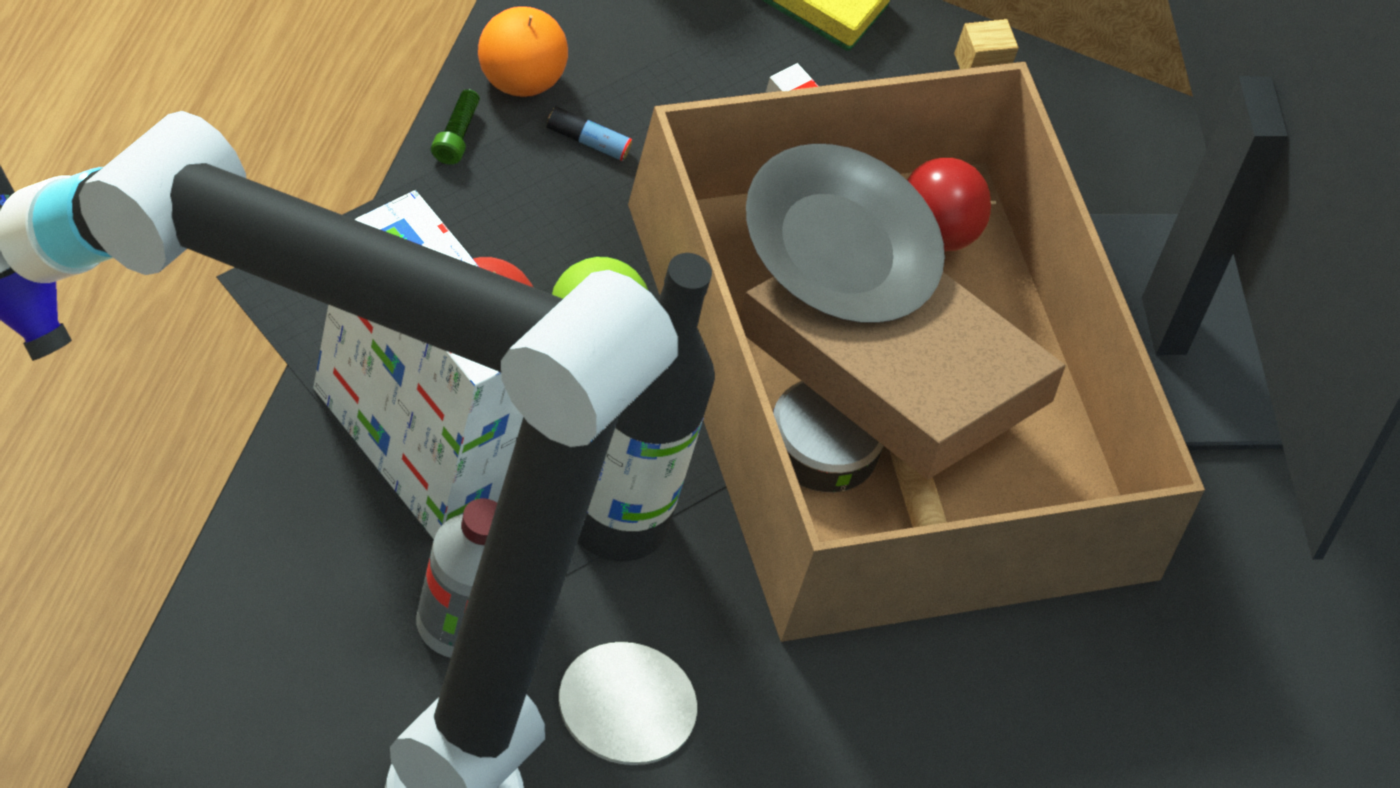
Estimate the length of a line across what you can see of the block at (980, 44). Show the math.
Actual size: about 4.7 cm
Endpoints: (956, 47), (1015, 40)
Size in pixels = sqrt((1015 - 956)^2 + (47 - 40)^2) = 59 px
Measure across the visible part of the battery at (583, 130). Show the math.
Actual size: about 6.7 cm
Endpoints: (549, 116), (628, 150)
Size in pixels = sqrt((628 - 549)^2 + (150 - 116)^2) = 86 px
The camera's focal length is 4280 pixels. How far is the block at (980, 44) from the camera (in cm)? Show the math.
Distance from the camera = focal length * actual size / size in pixels = 4280 * 4.7 / 59 = 340.9 cm
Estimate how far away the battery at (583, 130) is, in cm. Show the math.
Distance from the camera = focal length * actual size / size in pixels = 4280 * 6.7 / 86 = 333.4 cm
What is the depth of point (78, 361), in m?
4.147
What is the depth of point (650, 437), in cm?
296.3
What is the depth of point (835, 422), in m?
3.148
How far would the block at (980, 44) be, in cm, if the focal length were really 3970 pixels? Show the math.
Distance from the camera = focal length * actual size / size in pixels = 3970 * 4.7 / 59 = 316.3 cm
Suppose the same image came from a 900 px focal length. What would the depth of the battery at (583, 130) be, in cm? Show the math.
Distance from the camera = focal length * actual size / size in pixels = 900 * 6.7 / 86 = 70.1 cm
